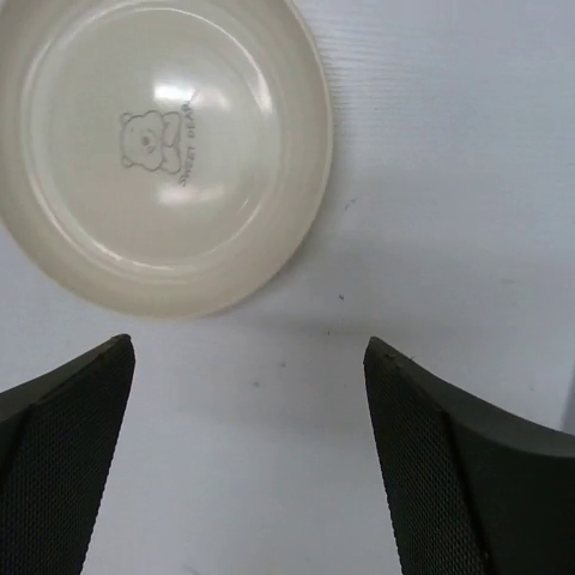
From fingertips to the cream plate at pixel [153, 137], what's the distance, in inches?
6.9 in
